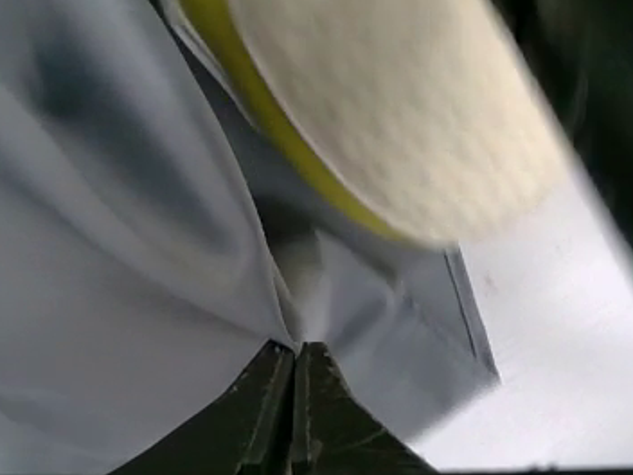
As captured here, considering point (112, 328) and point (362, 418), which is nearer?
point (362, 418)

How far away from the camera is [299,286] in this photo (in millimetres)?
310

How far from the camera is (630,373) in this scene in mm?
377

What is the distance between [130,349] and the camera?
0.308 meters

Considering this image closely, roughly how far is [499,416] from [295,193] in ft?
0.541

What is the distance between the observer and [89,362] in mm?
308

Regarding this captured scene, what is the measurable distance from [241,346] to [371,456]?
9.02 inches

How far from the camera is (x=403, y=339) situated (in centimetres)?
35.0

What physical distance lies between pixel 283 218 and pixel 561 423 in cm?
19.5

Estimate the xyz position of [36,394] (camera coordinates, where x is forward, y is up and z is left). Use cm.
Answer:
(31.0, -7.0, 12.5)

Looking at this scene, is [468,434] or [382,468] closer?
[382,468]

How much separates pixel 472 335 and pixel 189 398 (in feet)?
0.479

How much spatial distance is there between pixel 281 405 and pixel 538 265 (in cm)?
27.5

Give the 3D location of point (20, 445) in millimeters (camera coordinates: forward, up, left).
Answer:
(314, -95, 135)

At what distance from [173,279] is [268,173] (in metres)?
0.061

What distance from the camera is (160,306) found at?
0.996 ft

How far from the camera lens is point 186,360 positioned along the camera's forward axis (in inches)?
12.19

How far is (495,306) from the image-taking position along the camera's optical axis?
358 mm

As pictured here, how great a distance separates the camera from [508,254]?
356 millimetres

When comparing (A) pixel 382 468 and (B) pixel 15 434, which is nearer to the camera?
(A) pixel 382 468

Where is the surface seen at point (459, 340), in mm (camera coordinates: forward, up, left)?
(357, -53, -73)
